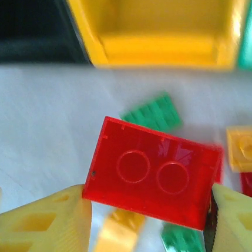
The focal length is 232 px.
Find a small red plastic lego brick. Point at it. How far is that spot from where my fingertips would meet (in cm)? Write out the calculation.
Where the fingertips would meet: at (146, 198), depth ≈ 9.3 cm
Small red plastic lego brick: at (154, 173), depth ≈ 8.8 cm
Ahead = object depth - fingertip depth = 8.8 - 9.3 = -0.5 cm
Right of the fingertips ≈ 0.3 cm
Down from the fingertips ≈ -1.2 cm
Straight-line distance = sqrt(ahead^2 + right^2 + down^2) = sqrt((-0.5)^2 + 0.3^2 + (-1.2)^2) = 1.3 cm
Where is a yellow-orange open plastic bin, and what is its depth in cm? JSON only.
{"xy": [160, 49], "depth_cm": 18.3}
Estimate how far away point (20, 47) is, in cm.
21.3
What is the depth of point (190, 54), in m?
0.180
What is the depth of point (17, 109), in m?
0.261
